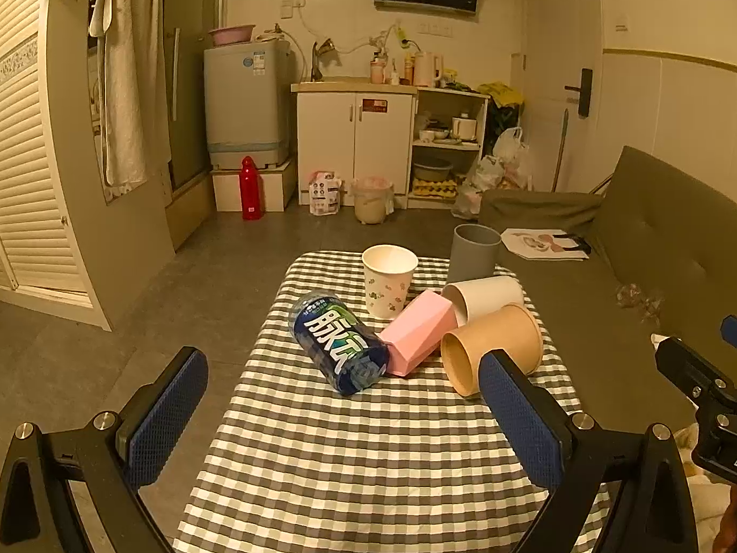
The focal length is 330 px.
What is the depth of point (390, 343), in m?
0.33
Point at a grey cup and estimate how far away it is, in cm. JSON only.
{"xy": [475, 244], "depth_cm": 41.6}
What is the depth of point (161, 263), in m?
1.43
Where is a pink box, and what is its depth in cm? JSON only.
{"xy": [418, 329], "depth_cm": 34.4}
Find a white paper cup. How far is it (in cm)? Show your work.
Location: (379, 275)
Opposite edges: (364, 281), (410, 281)
Size in pixels = 410 - 364 = 46 px
Real size ~ 5.8 cm
Distance = focal length * real size / size in pixels = 330 * 5.8 / 46 = 41.6 cm
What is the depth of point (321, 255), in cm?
58.2
